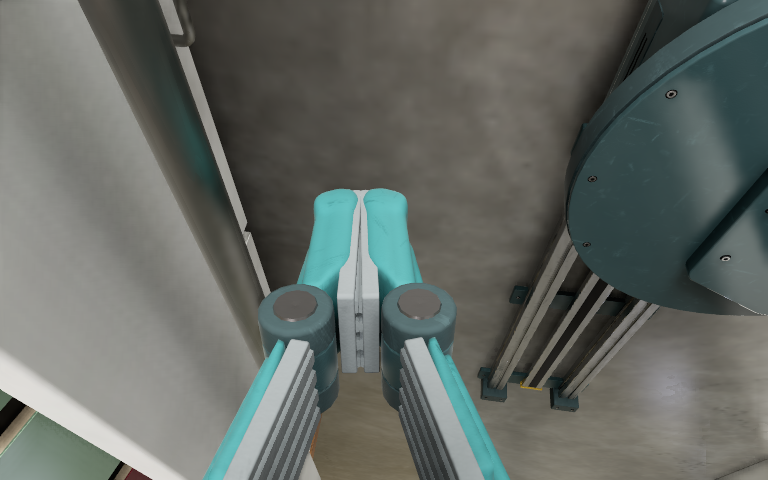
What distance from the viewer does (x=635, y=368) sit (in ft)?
4.362

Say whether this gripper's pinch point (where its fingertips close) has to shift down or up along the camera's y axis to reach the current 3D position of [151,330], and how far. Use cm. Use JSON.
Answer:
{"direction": "down", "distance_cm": 2.7}

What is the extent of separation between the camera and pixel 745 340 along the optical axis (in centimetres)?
114.4

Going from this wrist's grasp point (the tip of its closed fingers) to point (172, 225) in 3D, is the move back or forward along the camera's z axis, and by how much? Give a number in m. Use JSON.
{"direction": "forward", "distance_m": 0.043}

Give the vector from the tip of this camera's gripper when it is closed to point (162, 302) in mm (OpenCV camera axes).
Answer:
(-71, 18, 42)

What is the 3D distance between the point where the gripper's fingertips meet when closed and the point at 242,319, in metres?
0.054

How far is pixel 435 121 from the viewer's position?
764mm

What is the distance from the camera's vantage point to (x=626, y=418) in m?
1.619

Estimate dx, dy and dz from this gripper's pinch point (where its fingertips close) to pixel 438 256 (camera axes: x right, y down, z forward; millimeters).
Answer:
(116, 30, 908)

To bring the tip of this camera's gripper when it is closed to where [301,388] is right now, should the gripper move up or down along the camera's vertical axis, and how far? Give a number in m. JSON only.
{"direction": "down", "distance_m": 0.022}

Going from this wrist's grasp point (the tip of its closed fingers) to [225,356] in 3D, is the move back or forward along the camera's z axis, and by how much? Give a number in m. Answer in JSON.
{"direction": "forward", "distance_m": 0.110}

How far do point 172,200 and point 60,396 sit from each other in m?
0.071

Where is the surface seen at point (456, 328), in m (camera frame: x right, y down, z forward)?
(0.181, 0.221, 1.286)

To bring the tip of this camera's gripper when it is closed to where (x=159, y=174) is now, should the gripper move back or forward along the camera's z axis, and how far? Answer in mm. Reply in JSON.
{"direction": "forward", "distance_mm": 30}

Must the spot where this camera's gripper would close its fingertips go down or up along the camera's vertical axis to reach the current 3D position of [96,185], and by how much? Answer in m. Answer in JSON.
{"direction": "up", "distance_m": 0.018}

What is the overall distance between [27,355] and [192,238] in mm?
83

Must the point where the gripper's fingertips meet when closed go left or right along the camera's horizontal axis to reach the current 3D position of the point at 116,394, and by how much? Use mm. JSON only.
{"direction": "left", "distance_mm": 75}

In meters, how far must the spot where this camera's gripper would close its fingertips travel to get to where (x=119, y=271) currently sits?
0.073

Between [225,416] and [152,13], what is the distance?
0.215 metres

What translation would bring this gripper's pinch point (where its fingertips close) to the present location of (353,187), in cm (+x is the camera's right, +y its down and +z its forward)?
(-4.8, -9.6, 77.3)
